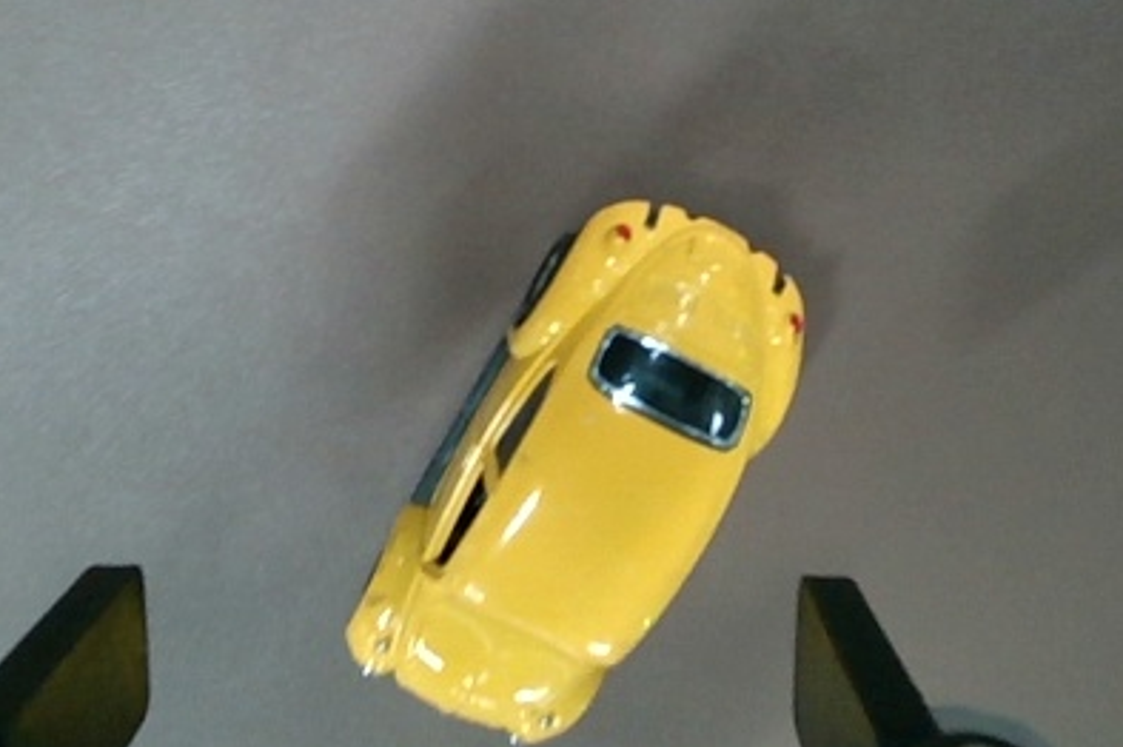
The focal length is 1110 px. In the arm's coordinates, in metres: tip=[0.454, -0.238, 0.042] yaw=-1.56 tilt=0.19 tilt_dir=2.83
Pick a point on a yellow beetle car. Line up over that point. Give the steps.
Yellow beetle car: pixel (588, 483)
Spot straight below the gripper: (485, 568)
Offset right in the picture ≈ 0.016 m
Offset up in the picture ≈ 0.017 m
Picture right, in the arm's axes = (cos(yaw), sin(yaw)) = (cos(-1.56), sin(-1.56)) = (0.011, -1.000)
Picture up, in the arm's axes = (-sin(yaw), cos(yaw)) = (1.000, 0.011)
Move = offset right × picture right + offset up × picture up = 0.016 × (0.011, -1.000) + 0.017 × (1.000, 0.011) = (0.017, -0.016) m
Target = tip + move = (0.454, -0.238) + (0.017, -0.016) = (0.471, -0.254) m
Length of the move = √(0.017² + (-0.016)²) = 0.023 m
Lined up already (within 0.02 m)? 0.023 ≥ 0.02, so no
